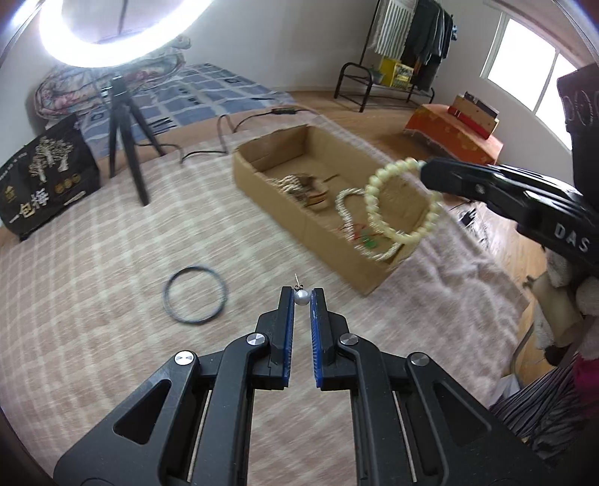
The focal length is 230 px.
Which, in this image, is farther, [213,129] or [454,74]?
[454,74]

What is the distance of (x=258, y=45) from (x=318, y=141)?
59.15 inches

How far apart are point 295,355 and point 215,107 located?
65.7 cm

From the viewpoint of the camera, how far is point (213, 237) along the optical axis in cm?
27.2

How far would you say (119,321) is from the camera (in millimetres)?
180

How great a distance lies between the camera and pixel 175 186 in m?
0.317

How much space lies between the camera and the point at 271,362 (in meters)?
0.070

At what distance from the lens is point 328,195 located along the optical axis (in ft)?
1.160

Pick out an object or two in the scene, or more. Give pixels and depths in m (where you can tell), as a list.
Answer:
- small pearl earring (301, 297): 0.116 m
- pale bead bracelet (402, 202)
- cardboard box (329, 239): 0.238 m
- dark bangle (195, 295)
- checked blanket (93, 299)

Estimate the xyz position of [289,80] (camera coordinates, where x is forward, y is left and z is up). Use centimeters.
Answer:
(162.6, 8.5, 130.9)

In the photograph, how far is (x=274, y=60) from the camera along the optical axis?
1.395m

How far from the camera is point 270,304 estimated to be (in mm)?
232

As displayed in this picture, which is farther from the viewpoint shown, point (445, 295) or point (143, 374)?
point (445, 295)

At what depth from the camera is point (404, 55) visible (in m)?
1.674

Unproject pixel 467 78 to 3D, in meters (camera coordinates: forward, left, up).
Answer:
(1.723, -2.019, 1.907)

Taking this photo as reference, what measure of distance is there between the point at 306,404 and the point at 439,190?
0.206 m

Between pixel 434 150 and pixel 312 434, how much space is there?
179.6cm

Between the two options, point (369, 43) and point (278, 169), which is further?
point (369, 43)
